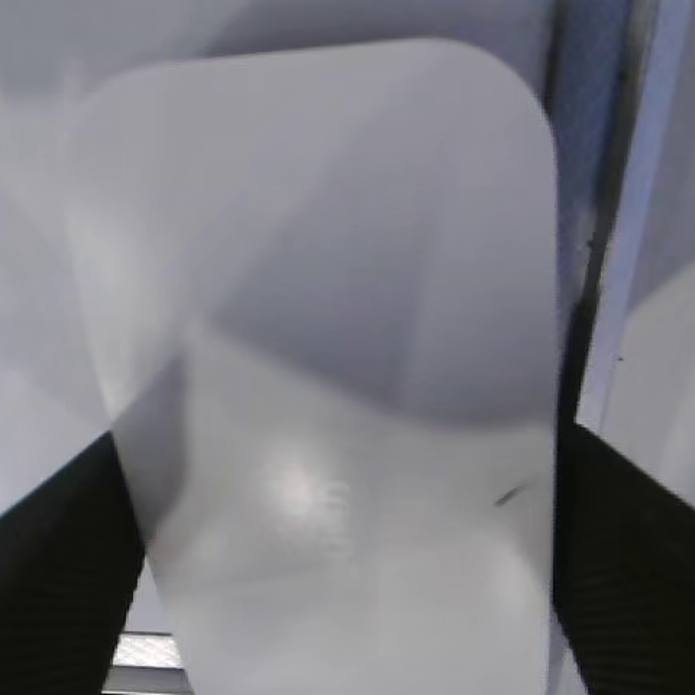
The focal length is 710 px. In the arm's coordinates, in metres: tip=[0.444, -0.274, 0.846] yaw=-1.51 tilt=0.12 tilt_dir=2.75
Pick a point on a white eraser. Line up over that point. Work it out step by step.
White eraser: pixel (342, 391)
Going straight down, the gripper lands at: (338, 470)
Error right in the picture ≈ 0.001 m
Error up in the picture ≈ 0.023 m
Picture right, in the arm's axes = (cos(yaw), sin(yaw)) = (cos(-1.51), sin(-1.51)) = (0.061, -0.998)
Picture up, in the arm's axes = (-sin(yaw), cos(yaw)) = (0.998, 0.061)
Move = error right * picture right + error up * picture up = 0.001 * (0.061, -0.998) + 0.023 * (0.998, 0.061) = (0.023, 0.000) m
Goal = tip + move = (0.444, -0.274) + (0.023, 0.000) = (0.467, -0.274) m
Length of the move = sqrt(0.023^2 + 0.000^2) = 0.023 m
Lined up before the move (within 0.02 m)? 0.023 >= 0.02, so no
